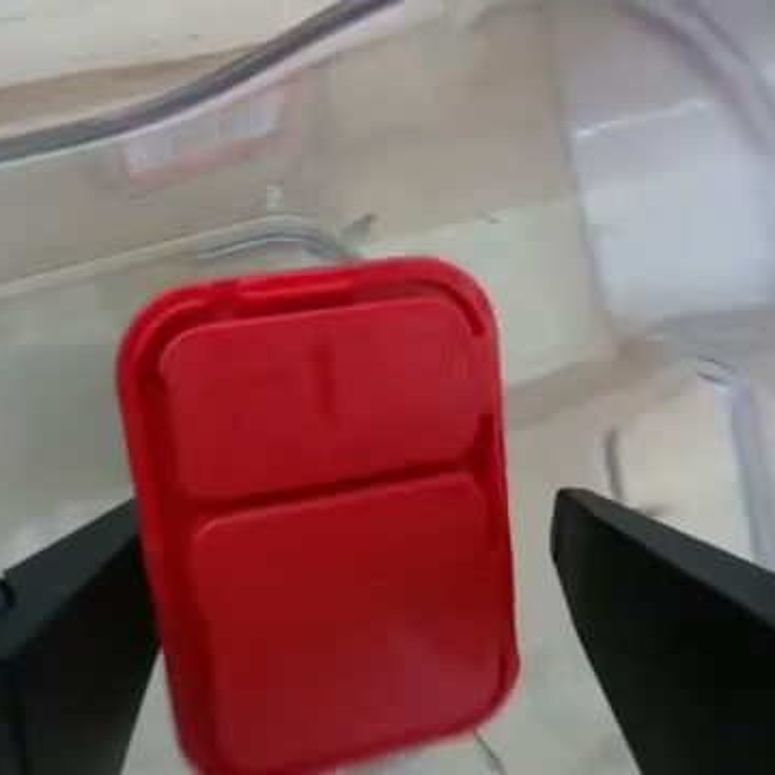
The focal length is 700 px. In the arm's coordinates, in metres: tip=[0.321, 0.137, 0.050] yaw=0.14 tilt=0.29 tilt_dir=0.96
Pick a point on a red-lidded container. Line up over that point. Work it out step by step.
Red-lidded container: pixel (319, 506)
Spot straight below the gripper: (371, 515)
Error right in the image ~ -0.013 m
Error up in the image ~ 0.009 m
Image right, in the arm's axes = (cos(yaw), sin(yaw)) = (cos(0.14), sin(0.14)) = (0.990, 0.140)
Image up, in the arm's axes = (-sin(yaw), cos(yaw)) = (-0.140, 0.990)
Move = error right * image right + error up * image up = -0.013 * (0.990, 0.140) + 0.009 * (-0.140, 0.990) = (-0.014, 0.007) m
Goal = tip + move = (0.321, 0.137) + (-0.014, 0.007) = (0.307, 0.144) m
Length of the move = sqrt((-0.014)**2 + 0.007**2) = 0.016 m
Lined up already (within 0.02 m)? 0.016 < 0.02, so yes
